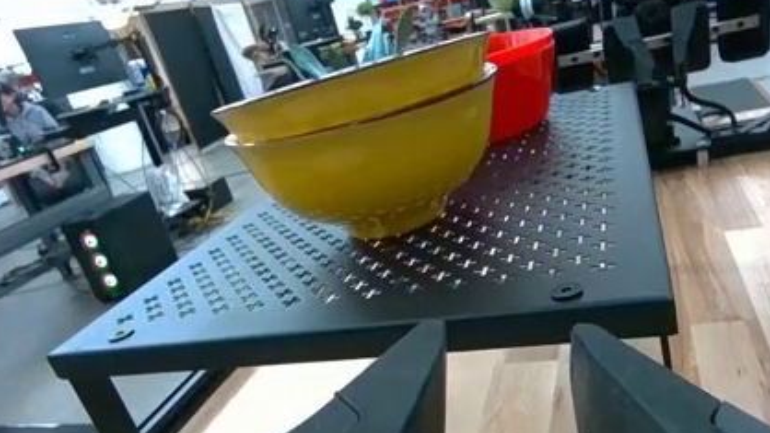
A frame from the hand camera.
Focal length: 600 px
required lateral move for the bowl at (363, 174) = left
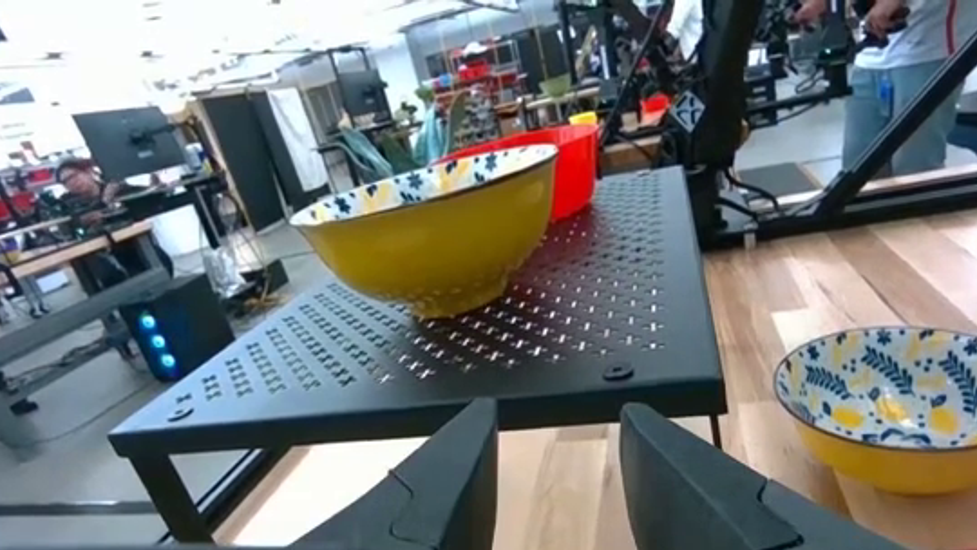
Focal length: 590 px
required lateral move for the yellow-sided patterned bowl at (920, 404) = right
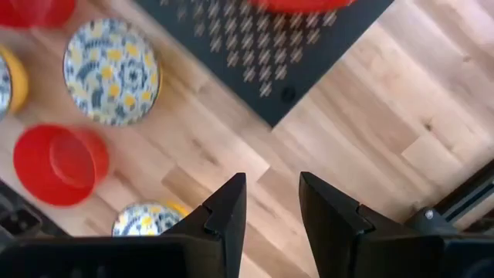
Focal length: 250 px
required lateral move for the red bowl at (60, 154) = left
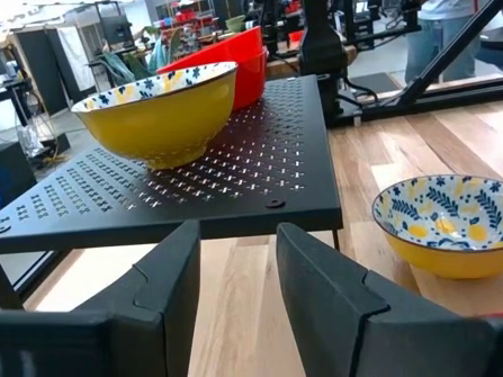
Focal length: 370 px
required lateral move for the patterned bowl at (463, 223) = right
